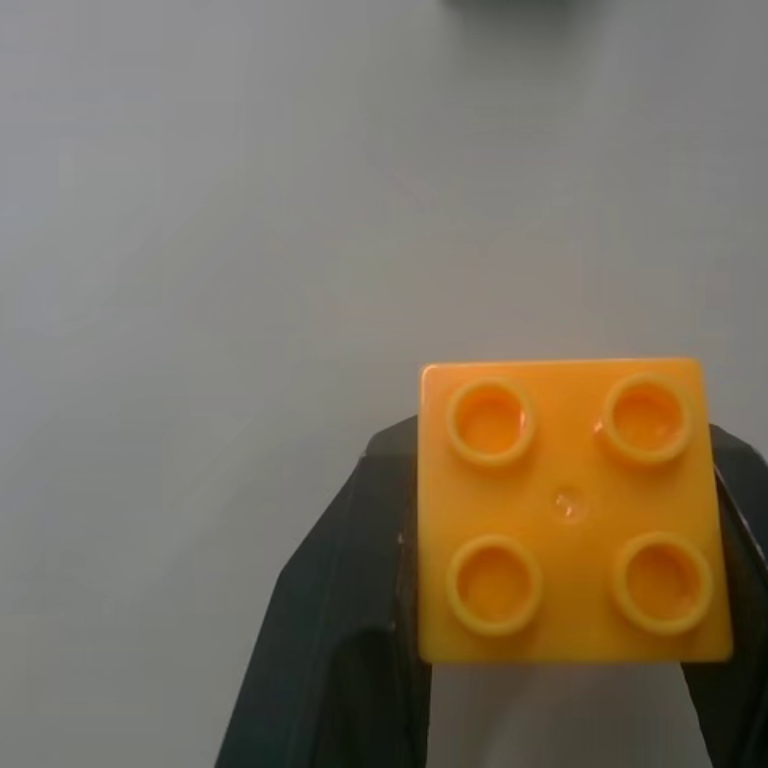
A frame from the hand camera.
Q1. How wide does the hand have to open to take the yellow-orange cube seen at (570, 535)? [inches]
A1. 1.3 inches

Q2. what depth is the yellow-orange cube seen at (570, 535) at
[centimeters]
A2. 7.0 centimeters

